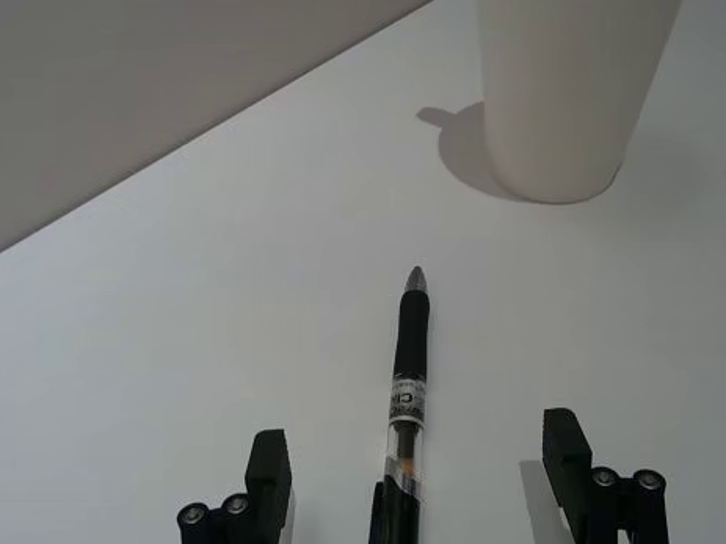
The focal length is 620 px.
How distant is the point at (193, 293) from the point at (524, 336) in cm? Just the number.
Answer: 13.1
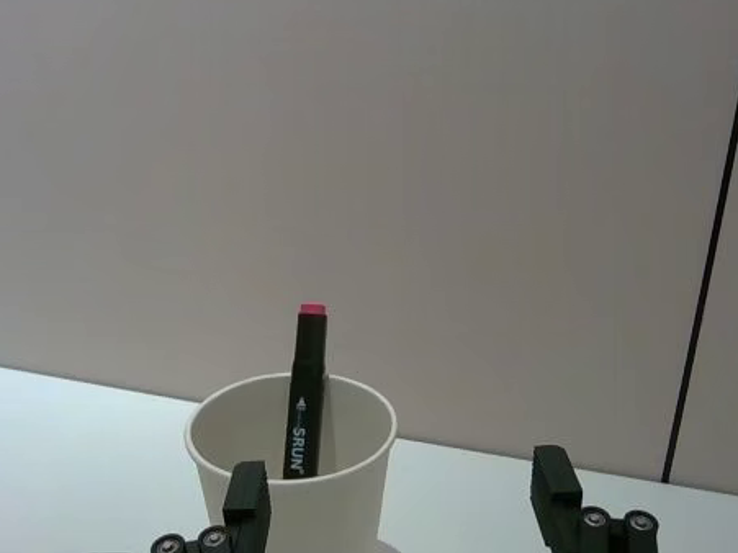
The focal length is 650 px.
How distant is the point at (460, 54) from the point at (229, 228) in cm? Just the number.
Answer: 19.1
